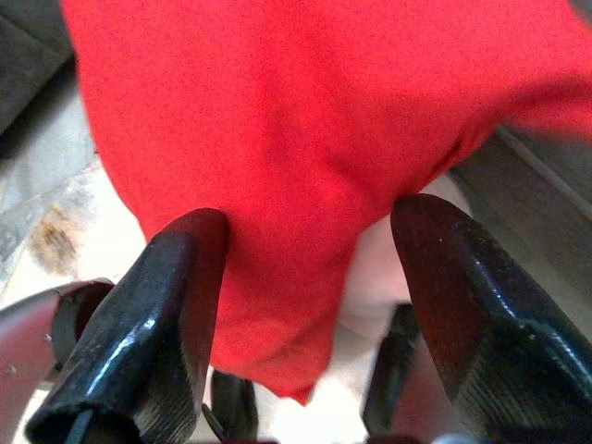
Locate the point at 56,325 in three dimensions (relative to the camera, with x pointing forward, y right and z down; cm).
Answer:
(32.5, -20.7, 9.6)

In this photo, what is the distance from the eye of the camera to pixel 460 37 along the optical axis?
79 mm

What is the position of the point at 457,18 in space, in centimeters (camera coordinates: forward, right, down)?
(7.9, 3.5, -4.2)

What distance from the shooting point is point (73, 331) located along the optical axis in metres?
0.33

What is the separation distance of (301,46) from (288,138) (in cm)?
2.2

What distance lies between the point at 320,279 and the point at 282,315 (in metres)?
0.02

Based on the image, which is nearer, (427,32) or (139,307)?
(139,307)

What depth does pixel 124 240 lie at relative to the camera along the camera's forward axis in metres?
0.73

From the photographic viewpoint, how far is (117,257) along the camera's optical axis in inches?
28.57

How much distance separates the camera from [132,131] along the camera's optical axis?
12.1 cm

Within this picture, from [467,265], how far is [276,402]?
558 mm

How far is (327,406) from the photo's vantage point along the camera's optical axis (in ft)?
1.70

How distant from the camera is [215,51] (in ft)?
0.32

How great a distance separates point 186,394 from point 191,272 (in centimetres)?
2.1

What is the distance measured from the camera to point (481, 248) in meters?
0.07

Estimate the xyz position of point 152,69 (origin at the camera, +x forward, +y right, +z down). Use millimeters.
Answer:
(108, -41, -42)

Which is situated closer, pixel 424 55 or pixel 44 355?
pixel 424 55

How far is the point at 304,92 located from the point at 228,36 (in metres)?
0.03

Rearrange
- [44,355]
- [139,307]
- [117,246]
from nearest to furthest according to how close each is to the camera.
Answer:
[139,307], [44,355], [117,246]

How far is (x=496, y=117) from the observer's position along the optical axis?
81 mm

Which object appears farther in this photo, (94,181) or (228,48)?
(94,181)

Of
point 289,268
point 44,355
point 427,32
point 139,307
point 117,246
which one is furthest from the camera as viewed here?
point 117,246

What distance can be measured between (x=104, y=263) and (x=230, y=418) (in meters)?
0.41
